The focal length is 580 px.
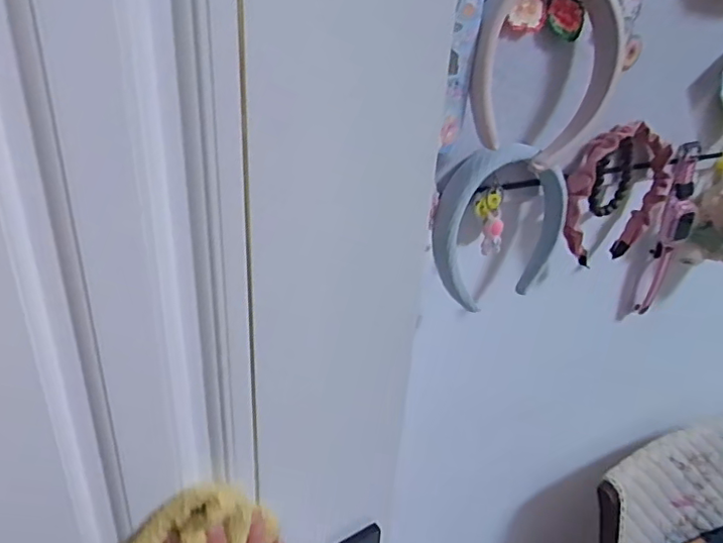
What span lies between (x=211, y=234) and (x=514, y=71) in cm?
33.1

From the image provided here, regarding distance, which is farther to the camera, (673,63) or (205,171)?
(673,63)

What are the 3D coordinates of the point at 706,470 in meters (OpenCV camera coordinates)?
(0.560, 0.323, 0.924)

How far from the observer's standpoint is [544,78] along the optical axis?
507 mm

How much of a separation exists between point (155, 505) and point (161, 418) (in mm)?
61

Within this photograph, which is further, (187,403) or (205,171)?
(187,403)

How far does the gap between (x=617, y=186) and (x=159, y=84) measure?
51.1 cm

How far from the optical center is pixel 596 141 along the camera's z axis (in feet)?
1.860

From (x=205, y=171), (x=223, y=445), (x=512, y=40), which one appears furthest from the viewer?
(x=512, y=40)

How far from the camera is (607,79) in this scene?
19.59 inches

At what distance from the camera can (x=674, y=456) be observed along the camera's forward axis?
35.37 inches

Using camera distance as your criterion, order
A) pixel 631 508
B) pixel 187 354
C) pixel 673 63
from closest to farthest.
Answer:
pixel 187 354 < pixel 673 63 < pixel 631 508

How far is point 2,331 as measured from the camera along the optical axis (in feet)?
0.855

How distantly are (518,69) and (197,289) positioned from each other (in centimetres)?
34.7

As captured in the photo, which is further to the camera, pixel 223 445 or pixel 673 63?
pixel 673 63

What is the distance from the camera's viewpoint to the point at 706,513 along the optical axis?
966mm

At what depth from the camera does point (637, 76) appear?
1.920ft

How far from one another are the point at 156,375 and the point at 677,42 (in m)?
0.572

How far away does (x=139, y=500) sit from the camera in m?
0.345

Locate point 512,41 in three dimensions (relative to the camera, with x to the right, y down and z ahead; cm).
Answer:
(12.6, -19.1, 47.6)

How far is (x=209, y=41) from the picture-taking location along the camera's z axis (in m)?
0.253

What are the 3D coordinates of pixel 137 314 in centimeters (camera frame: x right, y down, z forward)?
(-11.3, 2.2, 29.4)

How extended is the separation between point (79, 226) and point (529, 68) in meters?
0.396
